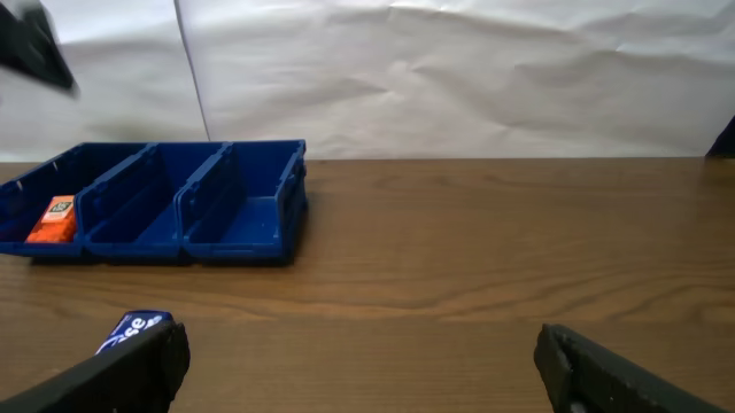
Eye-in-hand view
Give me the range from the camera to the spot at column 528, row 348. Use millimeters. Roughly is fine. Just the number. -> 296
What's the camera's distance to the spot at column 202, row 79 in millimeters? Roughly is fine. Just the number. -> 548
From where this photo was taken, how far away is the spot at column 627, row 270 in millimeters? Roughly is fine. Just the number. -> 376
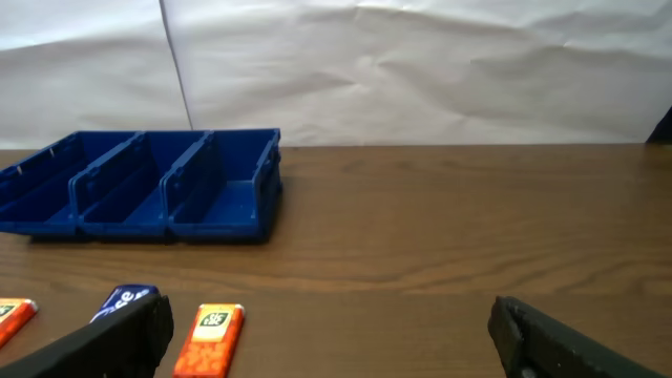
Give me the range from the camera to the spot at column 587, row 147. Use millimeters. Roughly is fine. Just the number. -> 603
What's the camera's distance to the spot at column 403, row 34 in millimeters? Roughly is fine. Just the number. -> 510
From where this photo was taken, how far away is the spot at column 594, row 169 in millimeters? Roughly is fine. Just the number. -> 530
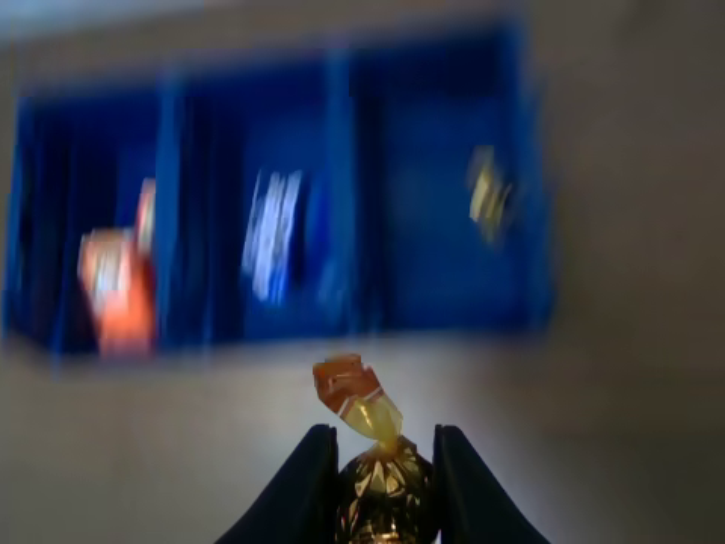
Give me the range from the camera to the spot at column 476, row 185. Use millimeters. Roughly is fine. Just the number. -> 323
What's the camera's distance to the spot at column 538, row 262 in millimeters? Roughly is fine. Just the number. -> 243
From where this photo was taken, how far away is the spot at column 203, row 177 in millimeters? Roughly is fine. Just the number. -> 302
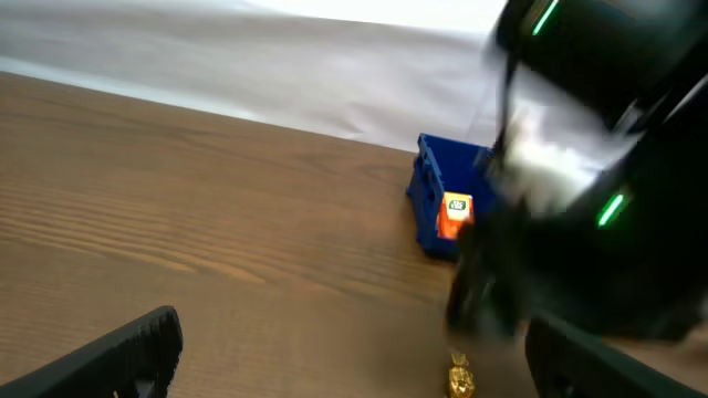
Give me the range from the camera to the spot at column 261, row 222. Use millimeters. Roughly is fine. Just the number. -> 389
What's the camera's distance to the spot at column 41, row 58 in millimeters? Roughly is fine. Just the number. -> 564
From where this photo was taken, how far away is the spot at column 178, row 115 in millimeters? Roughly is fine. Just the number. -> 572
